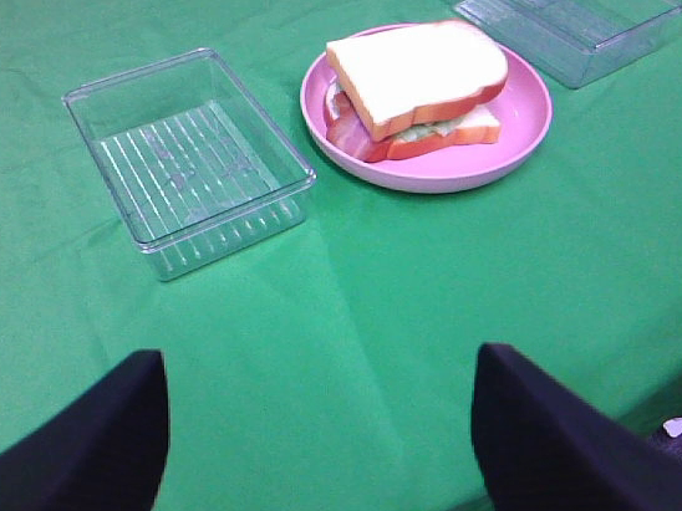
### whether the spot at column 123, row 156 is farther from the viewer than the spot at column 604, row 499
yes

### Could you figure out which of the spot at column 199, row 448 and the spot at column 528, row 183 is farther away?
the spot at column 528, row 183

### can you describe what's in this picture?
a sandwich sits on a pink plate between two clear containers on a green surface, with two dark gripper fingers showing at the bottom.

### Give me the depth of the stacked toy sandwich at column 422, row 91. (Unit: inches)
about 19.2 inches

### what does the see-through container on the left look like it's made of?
clear plastic

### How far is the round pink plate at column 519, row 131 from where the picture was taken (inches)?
about 20.7 inches

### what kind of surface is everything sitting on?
everything is on a flat surface covered with what looks like green cloth.

